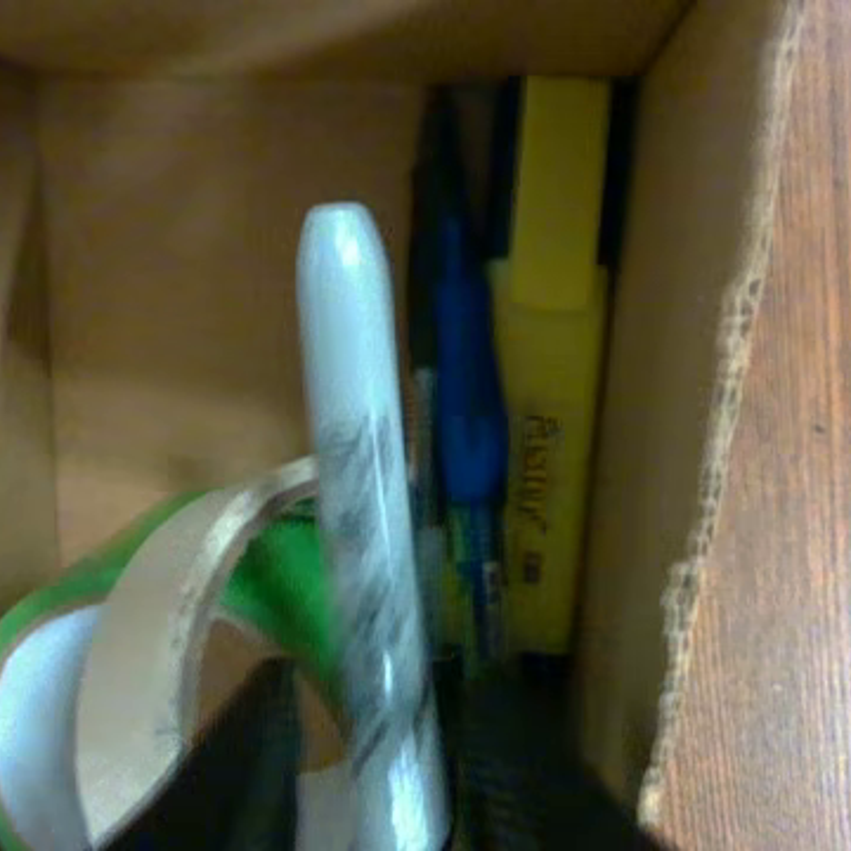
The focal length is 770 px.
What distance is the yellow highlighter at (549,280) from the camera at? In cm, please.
13.9 cm
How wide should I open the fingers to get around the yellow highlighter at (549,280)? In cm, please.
1.8 cm
